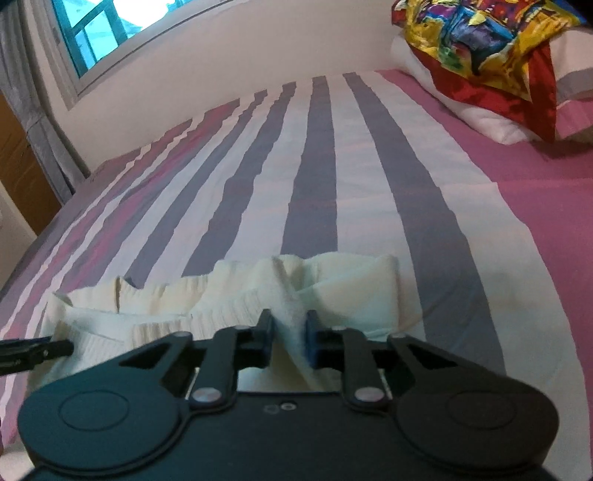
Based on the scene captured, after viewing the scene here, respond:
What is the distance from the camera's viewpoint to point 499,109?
25.2 cm

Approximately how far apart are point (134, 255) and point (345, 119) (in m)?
0.396

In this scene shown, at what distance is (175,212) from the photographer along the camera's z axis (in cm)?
36.6

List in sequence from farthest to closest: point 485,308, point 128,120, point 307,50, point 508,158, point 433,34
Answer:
1. point 128,120
2. point 307,50
3. point 433,34
4. point 508,158
5. point 485,308

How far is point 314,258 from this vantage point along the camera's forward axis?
20.1 cm

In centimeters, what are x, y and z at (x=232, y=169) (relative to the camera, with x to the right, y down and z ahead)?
(-9.0, -12.4, 41.0)

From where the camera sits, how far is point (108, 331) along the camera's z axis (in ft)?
0.646

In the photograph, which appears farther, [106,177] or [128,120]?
[128,120]

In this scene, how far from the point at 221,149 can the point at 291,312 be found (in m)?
0.467

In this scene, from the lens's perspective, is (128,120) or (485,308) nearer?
(485,308)

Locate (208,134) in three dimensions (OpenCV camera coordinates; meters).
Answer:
(-0.215, -0.301, 0.661)

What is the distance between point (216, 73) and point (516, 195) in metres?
0.991

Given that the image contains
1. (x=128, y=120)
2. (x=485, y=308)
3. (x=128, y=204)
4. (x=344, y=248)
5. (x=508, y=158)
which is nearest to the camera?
(x=485, y=308)

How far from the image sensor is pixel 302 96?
647 millimetres

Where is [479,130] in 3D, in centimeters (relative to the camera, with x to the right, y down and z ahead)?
(26.5, -16.5, 29.1)

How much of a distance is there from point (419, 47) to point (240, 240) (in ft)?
1.558

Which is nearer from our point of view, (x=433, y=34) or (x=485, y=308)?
(x=485, y=308)

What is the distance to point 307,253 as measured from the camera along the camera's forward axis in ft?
0.727

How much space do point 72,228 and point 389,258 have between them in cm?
73.1

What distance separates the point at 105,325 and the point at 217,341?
0.199 m

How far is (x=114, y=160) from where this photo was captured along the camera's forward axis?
975mm

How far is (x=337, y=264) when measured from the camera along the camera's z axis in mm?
190

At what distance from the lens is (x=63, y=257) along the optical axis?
0.435 meters
